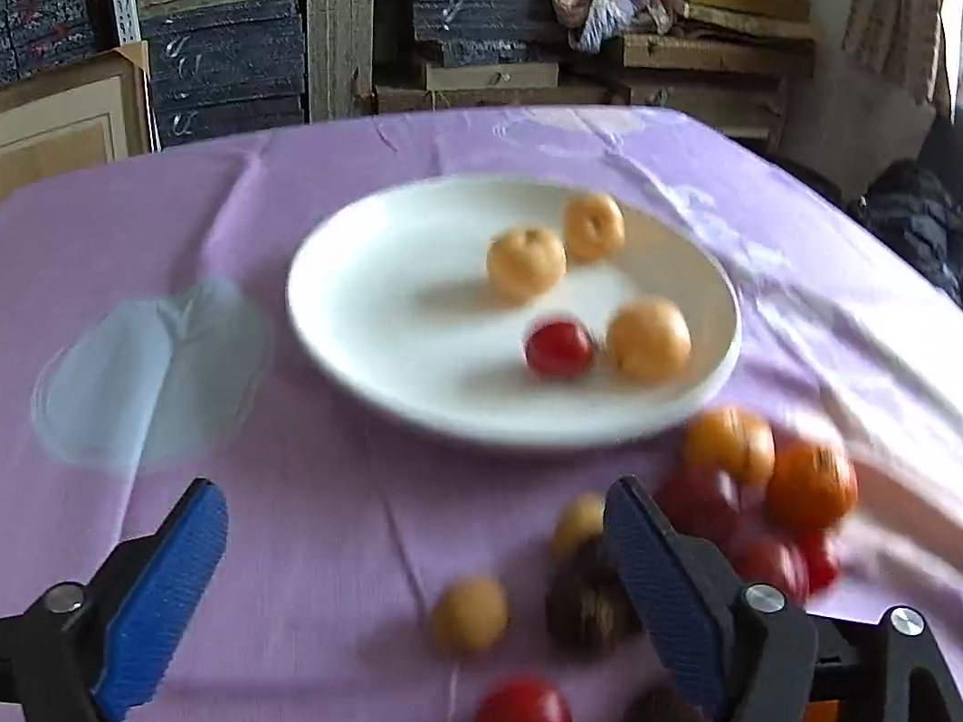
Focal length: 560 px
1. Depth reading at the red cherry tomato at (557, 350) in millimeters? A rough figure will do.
269 millimetres
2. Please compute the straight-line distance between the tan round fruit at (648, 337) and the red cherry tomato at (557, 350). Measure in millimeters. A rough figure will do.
47 millimetres
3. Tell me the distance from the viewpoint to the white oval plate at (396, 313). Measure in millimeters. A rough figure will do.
322 millimetres
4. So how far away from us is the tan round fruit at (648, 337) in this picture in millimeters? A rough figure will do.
260 millimetres
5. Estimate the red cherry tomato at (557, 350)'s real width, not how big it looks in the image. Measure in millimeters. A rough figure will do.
36 millimetres
